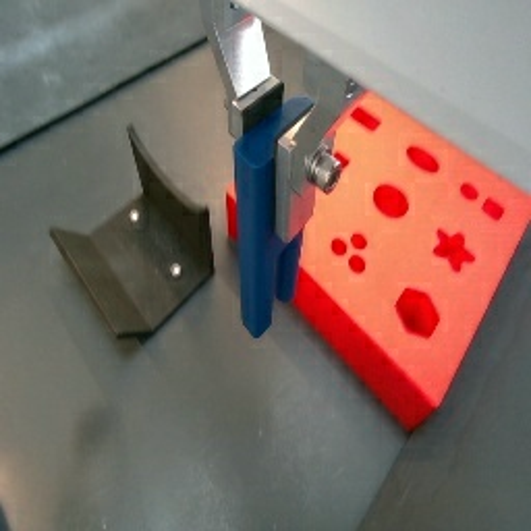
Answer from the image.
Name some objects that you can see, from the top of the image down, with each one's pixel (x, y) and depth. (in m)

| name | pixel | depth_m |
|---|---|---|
| red shape sorter block | [401, 266] | 0.288 |
| black metal bracket | [140, 266] | 0.330 |

